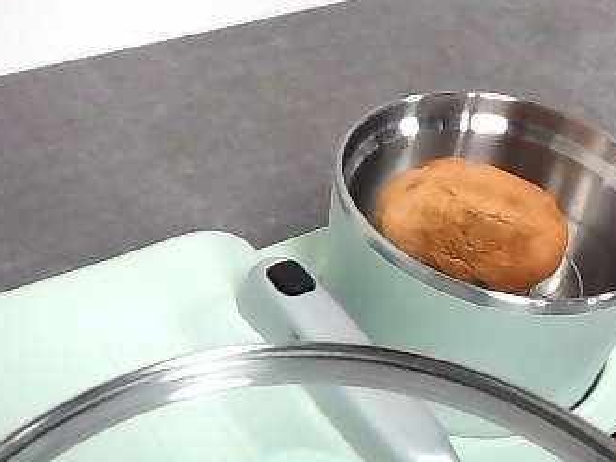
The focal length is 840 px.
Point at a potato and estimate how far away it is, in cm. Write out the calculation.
Position in the image: (471, 220)
Edge pixels: (386, 183), (563, 261)
Size in the image = √((563 - 386)² + (261 - 183)²) = 193 px
Real size ≈ 9.2 cm
Depth = focal length × real size / size in the image = 840 × 9.2 / 193 = 40.0 cm
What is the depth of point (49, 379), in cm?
36.0
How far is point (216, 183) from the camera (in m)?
0.600
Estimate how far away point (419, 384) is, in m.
0.188
